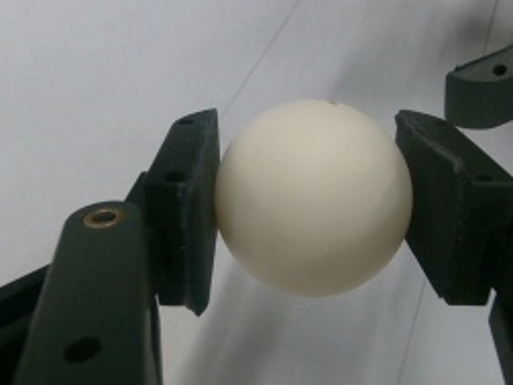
Can I get the width of the white ball at pixel (312, 198)?
[A] 0.035 meters
[B] 0.019 meters
[C] 0.006 meters
[D] 0.011 meters
=> A
